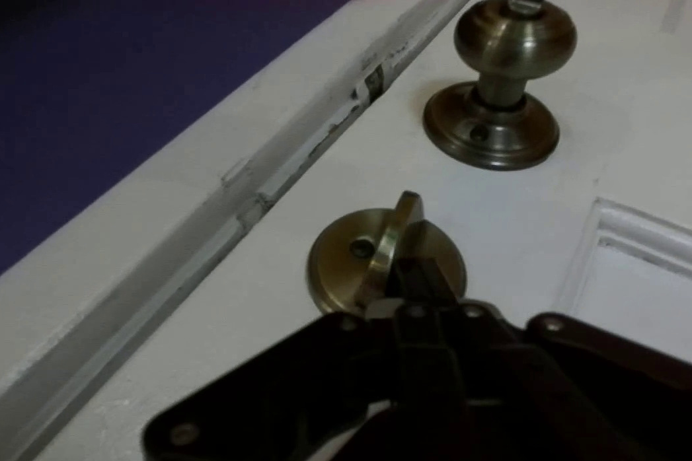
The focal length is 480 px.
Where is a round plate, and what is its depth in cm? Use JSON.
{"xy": [494, 139], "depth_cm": 23.6}
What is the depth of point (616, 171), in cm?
23.7
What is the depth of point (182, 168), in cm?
20.5
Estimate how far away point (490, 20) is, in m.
0.209
